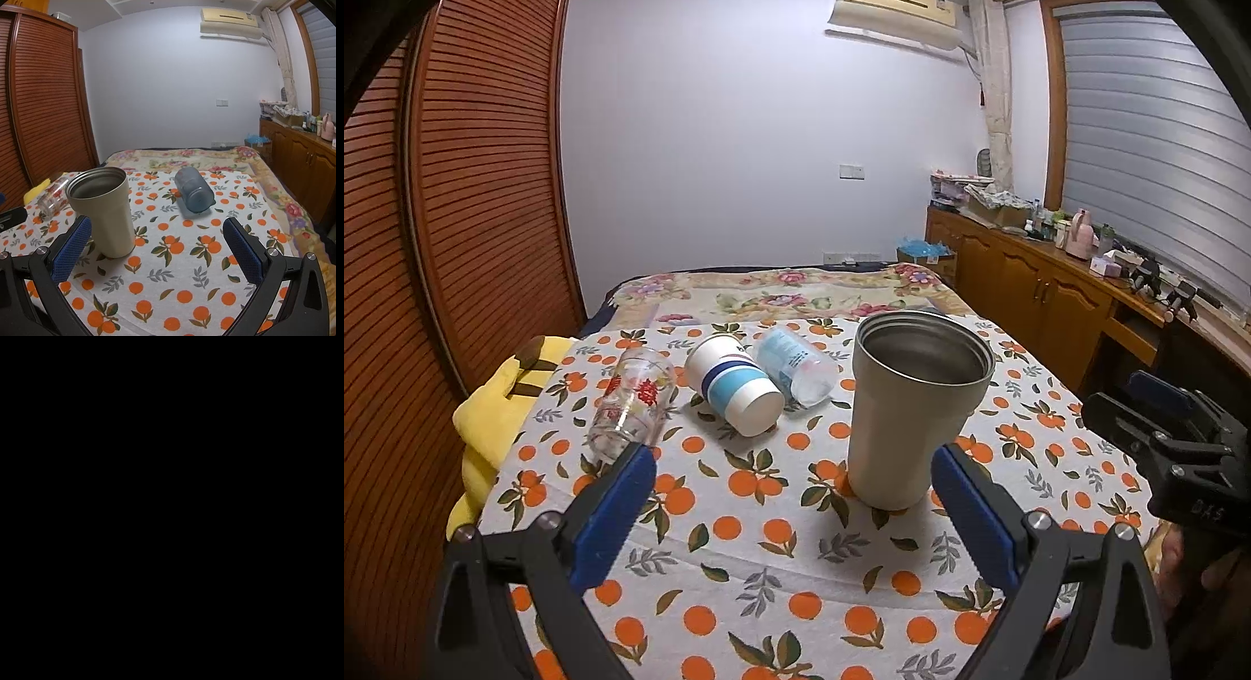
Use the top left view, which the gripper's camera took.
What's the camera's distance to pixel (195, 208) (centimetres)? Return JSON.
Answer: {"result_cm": 31.6}
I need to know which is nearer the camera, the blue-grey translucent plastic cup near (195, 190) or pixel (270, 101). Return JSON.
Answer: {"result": "blue-grey translucent plastic cup near (195, 190)"}
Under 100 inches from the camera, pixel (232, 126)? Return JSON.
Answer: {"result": true}
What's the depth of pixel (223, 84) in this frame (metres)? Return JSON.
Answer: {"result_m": 1.887}
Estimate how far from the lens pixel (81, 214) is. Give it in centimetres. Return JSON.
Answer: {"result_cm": 17.1}
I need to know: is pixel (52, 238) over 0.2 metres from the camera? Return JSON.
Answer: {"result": true}
